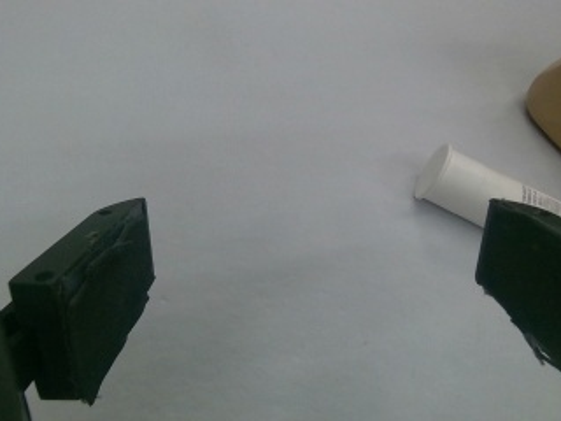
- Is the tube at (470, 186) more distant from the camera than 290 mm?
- no
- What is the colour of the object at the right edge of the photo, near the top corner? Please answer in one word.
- Brown
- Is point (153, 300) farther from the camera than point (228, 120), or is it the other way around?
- It's point (228, 120).
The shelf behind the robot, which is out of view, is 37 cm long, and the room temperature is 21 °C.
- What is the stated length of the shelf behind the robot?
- 37 cm
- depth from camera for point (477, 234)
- Point (477, 234) sits about 173 mm away.
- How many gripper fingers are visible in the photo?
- Two gripper fingers are visible.
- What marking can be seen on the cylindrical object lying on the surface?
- It bears small dark printed text near the right edge of the photo.
